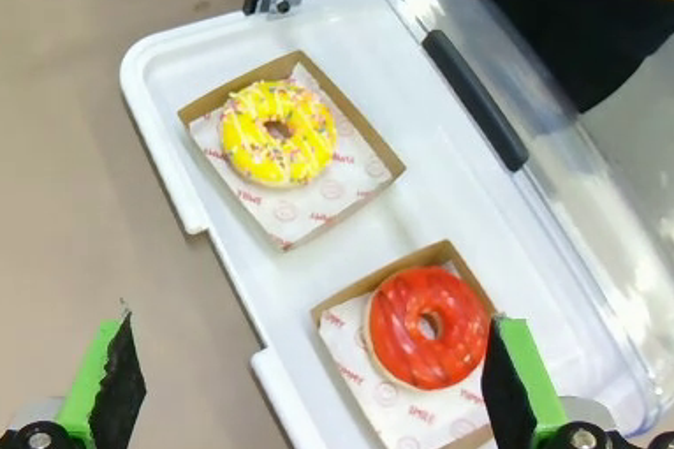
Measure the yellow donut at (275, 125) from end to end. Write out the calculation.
True span ≈ 9.4 cm
Opposite edges: (220, 134), (335, 134)
Span in the image = 335 - 220 = 115 px
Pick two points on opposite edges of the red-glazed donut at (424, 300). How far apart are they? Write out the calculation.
True span ≈ 9.0 cm
Opposite edges: (427, 268), (427, 390)
Span in the image = 390 - 268 = 122 px
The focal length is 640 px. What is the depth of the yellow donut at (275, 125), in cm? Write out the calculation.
Distance = focal length × true span / span in the image = 640 × 9.4 / 115 = 52.3 cm
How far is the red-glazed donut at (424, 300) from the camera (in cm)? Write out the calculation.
Distance = focal length × true span / span in the image = 640 × 9.0 / 122 = 47.2 cm
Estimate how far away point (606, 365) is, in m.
0.49
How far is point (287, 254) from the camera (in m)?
0.48
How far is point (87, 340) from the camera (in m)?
0.43
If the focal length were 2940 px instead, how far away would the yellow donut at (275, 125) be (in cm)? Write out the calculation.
Distance = focal length × true span / span in the image = 2940 × 9.4 / 115 = 240.3 cm
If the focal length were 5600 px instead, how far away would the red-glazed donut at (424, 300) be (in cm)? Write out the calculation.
Distance = focal length × true span / span in the image = 5600 × 9.0 / 122 = 413.1 cm
